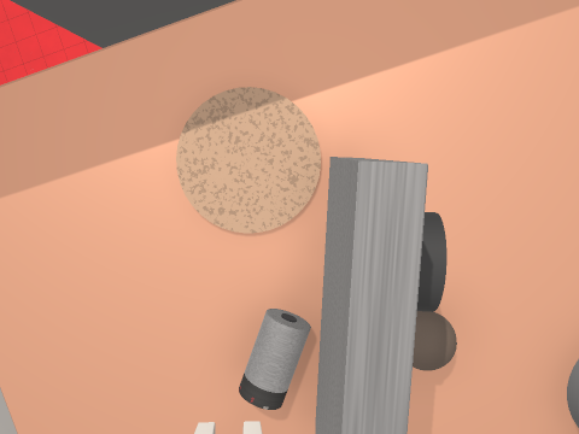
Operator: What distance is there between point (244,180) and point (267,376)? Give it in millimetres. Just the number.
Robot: 135
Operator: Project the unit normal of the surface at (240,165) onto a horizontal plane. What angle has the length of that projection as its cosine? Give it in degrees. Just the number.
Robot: 90
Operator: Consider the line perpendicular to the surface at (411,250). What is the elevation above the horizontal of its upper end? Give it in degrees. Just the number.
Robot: 90
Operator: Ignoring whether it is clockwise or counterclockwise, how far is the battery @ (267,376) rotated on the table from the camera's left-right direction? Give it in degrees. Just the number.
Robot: 71
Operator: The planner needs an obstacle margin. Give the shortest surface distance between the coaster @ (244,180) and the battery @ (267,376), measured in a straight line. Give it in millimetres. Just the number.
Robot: 54
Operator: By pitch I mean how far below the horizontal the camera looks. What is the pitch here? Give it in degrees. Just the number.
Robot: 83
